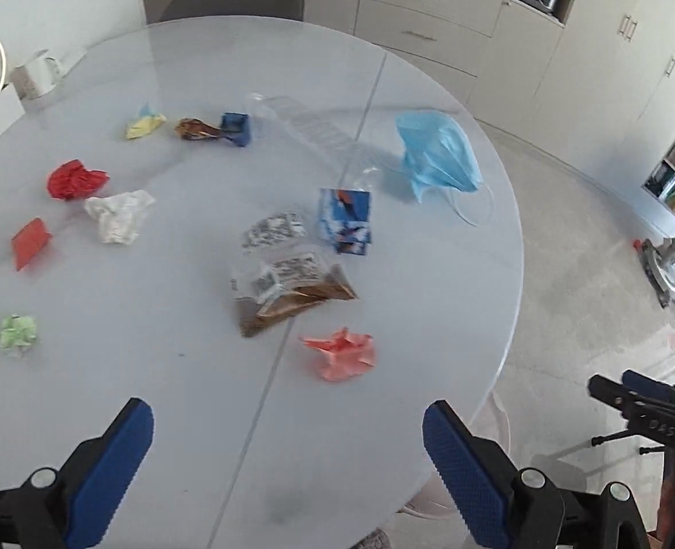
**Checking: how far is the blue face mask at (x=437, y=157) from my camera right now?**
About 36.9 centimetres.

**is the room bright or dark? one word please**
bright

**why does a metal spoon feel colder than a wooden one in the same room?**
metal conducts heat away from your hand faster than wood does.

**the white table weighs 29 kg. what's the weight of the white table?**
the white table weighs 29 kg.

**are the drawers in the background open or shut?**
they're shut

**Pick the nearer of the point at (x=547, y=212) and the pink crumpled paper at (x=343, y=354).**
The closer one is the pink crumpled paper at (x=343, y=354).

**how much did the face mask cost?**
can't tell from the photo

